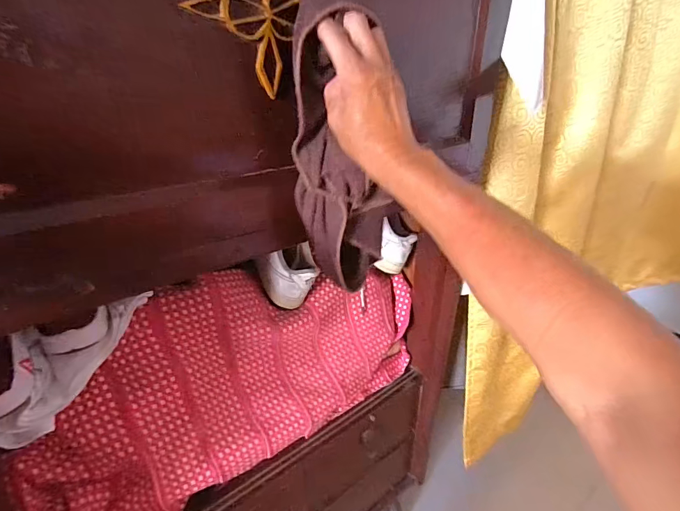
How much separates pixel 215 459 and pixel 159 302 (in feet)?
0.801

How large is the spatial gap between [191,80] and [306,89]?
240 millimetres

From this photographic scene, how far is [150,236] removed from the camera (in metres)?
0.536

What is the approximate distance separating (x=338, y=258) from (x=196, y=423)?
1.168 ft

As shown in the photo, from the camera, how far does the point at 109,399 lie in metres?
0.514

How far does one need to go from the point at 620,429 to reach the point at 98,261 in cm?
52.6

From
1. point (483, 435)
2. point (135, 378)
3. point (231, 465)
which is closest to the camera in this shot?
point (135, 378)

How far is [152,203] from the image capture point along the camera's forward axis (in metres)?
0.528

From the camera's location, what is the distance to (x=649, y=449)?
181 mm

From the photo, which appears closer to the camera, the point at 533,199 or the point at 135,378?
the point at 135,378

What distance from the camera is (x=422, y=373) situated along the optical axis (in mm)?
870

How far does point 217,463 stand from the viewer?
1.905 feet

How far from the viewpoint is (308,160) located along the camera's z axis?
1.261ft

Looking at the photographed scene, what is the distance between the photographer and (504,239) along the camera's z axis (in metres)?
0.257

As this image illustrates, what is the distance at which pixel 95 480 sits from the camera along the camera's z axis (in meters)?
0.517

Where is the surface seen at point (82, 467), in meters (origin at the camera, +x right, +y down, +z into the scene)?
(-0.329, 0.270, 0.507)

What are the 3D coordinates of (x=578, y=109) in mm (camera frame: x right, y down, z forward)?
(475, -290, 777)

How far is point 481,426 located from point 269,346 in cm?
67.2

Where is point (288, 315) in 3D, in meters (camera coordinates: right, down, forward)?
(-0.089, 0.102, 0.672)

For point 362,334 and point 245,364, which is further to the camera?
point 362,334

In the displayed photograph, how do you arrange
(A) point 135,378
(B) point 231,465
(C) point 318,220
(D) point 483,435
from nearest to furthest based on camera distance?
1. (C) point 318,220
2. (A) point 135,378
3. (B) point 231,465
4. (D) point 483,435

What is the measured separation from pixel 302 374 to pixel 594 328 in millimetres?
555

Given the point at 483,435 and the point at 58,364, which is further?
the point at 483,435
